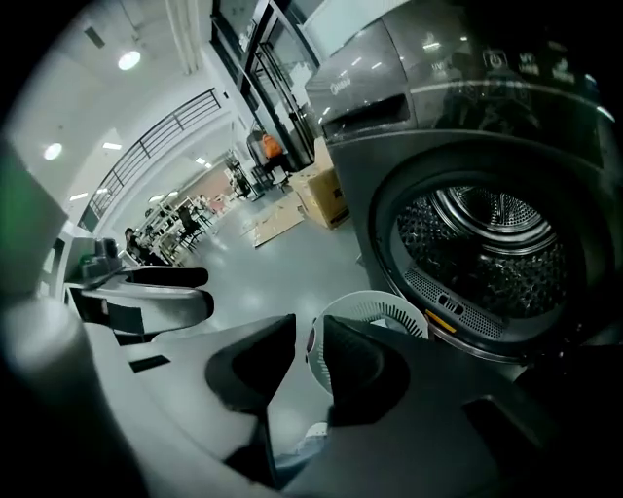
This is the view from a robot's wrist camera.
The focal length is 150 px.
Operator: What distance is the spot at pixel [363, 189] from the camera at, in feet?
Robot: 0.9 feet.
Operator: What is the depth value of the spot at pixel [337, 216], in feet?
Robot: 4.0 feet.
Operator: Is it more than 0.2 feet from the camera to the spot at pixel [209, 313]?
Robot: Yes.
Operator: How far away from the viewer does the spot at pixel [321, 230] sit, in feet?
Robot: 4.4 feet.
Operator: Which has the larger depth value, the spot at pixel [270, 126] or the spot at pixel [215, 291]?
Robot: The spot at pixel [270, 126].
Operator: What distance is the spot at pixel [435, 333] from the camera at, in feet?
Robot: 1.0 feet.
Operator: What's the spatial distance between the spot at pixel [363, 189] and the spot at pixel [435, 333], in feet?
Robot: 1.4 feet.
